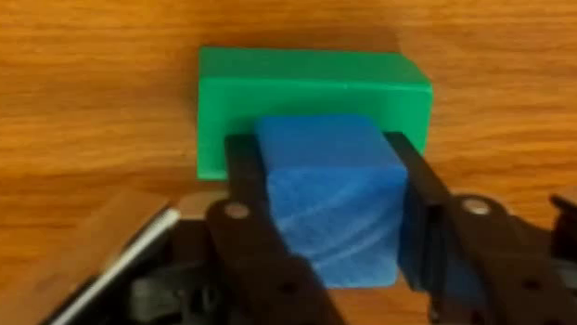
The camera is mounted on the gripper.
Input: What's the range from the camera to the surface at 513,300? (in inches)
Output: Approx. 3.9 inches
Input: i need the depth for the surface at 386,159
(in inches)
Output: Approx. 6.1 inches
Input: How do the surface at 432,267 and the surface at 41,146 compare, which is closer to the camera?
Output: The surface at 432,267
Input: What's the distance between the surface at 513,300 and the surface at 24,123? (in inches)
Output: Approx. 5.9 inches
